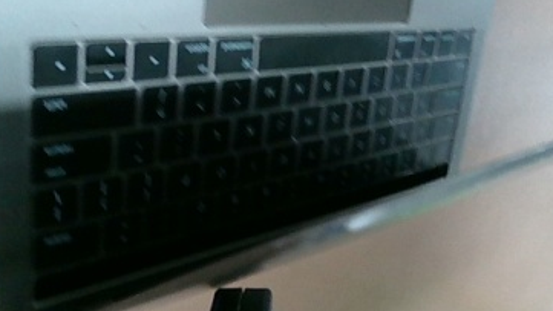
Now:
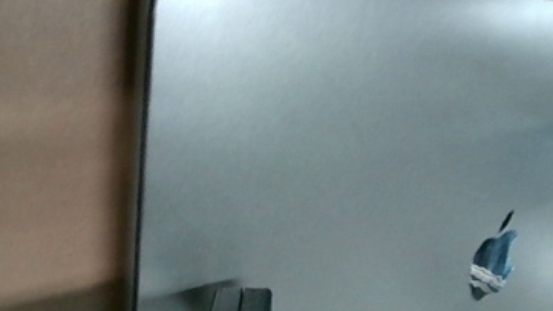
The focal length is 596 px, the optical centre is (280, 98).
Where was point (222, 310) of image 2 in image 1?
on the gripper
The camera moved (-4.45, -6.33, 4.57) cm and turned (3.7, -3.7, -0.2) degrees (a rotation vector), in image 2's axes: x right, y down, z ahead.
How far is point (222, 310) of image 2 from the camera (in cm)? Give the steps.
Same point in image 1: it moves with the camera, so can't triangulate
Depth: about 14.5 cm
